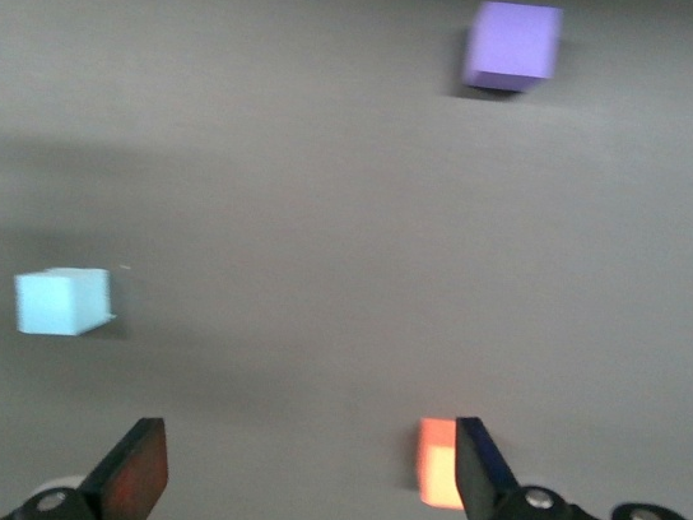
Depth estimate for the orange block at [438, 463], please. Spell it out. fifty centimetres
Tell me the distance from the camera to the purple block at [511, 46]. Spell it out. forty-four centimetres
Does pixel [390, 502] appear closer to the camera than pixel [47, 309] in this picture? no
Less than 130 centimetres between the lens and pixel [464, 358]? yes
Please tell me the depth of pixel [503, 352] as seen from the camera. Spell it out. fifty-three centimetres
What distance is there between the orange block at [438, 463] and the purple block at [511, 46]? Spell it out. forty centimetres
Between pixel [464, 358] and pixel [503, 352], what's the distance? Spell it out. four centimetres
